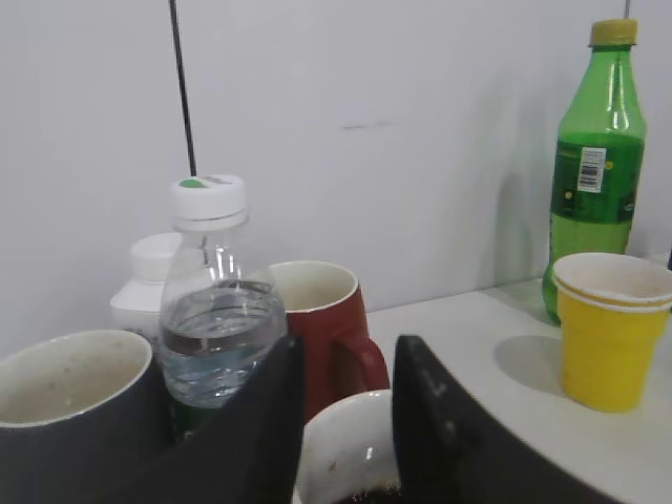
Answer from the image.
Input: Need depth of the grey mug at [63, 420] from the camera. Tell me briefly.
Output: It's roughly 213 mm from the lens.
Input: Determine the additional camera distance of the spot at [340, 476] over the spot at [482, 432]. Tell me briefly.
Output: Just about 139 mm.
Input: Farther one, the spot at [77, 488] or the spot at [284, 291]? Tell me briefly.
Output: I'd go with the spot at [284, 291].
Input: Please tell me the depth of the spot at [92, 277] as seen from the camera. Tell me briefly.
Output: It's 379 mm away.
Input: How far into the scene is the spot at [561, 284], counting from the camera? Tell me briefly.
Output: Estimated at 325 mm.
Input: Tell me the distance between the camera and the spot at [471, 263]. Tell me briefly.
Output: Around 488 mm.
